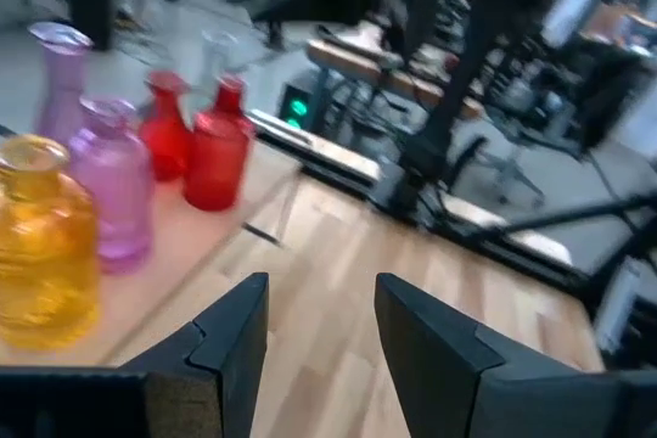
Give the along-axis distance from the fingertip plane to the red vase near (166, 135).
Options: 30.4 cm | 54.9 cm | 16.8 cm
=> 30.4 cm
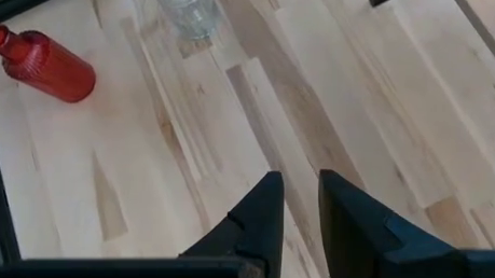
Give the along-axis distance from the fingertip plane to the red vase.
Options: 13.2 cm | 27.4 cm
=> 27.4 cm
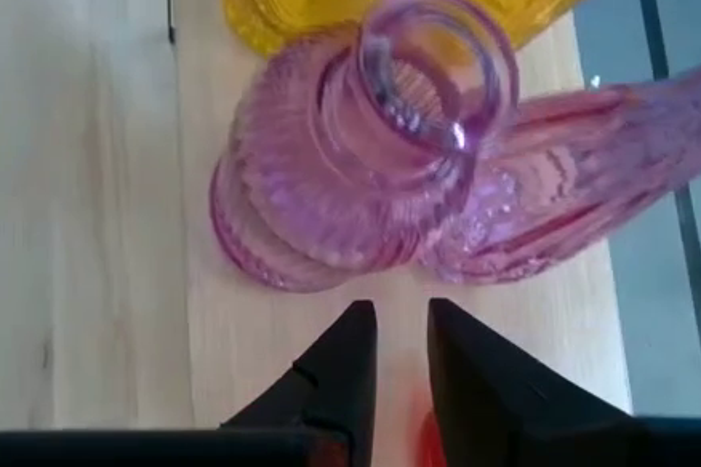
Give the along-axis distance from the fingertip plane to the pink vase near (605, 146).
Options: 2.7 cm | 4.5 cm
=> 4.5 cm
